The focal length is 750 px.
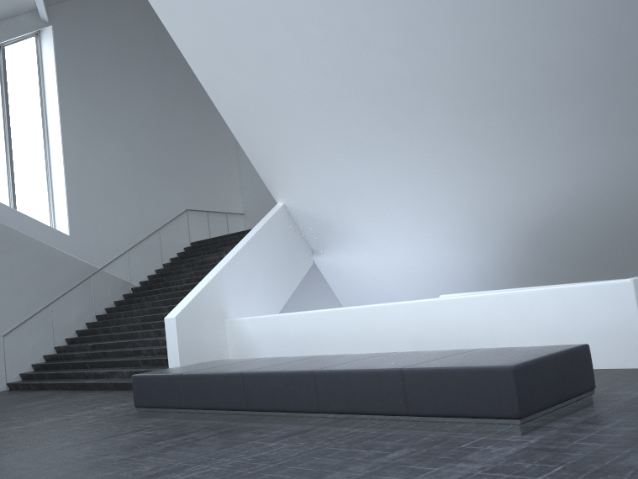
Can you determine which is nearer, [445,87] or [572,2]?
[572,2]

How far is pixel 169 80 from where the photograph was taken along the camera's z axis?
24.7 meters

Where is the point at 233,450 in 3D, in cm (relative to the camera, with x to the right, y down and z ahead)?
(-79, 195, 695)

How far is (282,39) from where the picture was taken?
12.8m

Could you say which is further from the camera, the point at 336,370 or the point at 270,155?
the point at 270,155

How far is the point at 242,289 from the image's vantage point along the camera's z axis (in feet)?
51.3

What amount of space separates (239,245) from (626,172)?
316 inches

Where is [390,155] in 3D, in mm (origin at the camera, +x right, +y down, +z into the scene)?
(1366, -1601, 14220)

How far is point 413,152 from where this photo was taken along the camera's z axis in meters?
13.7

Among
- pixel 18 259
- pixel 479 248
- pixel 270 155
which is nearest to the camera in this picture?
pixel 479 248

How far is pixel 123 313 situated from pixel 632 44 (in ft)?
46.5

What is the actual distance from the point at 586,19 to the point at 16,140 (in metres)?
15.2

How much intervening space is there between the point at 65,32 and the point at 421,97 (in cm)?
1272

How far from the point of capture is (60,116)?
2017cm

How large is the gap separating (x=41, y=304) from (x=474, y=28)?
43.4 feet

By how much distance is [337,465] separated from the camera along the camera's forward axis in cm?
588

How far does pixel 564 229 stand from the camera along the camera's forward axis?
13.4 m

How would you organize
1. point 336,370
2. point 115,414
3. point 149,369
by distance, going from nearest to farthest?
point 336,370, point 115,414, point 149,369

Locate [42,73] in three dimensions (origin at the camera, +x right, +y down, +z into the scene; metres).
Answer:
(-7.66, -4.60, 20.45)

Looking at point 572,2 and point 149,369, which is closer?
point 572,2

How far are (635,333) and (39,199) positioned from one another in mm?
15791

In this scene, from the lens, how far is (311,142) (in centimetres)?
1530

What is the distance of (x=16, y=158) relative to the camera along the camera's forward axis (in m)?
19.4
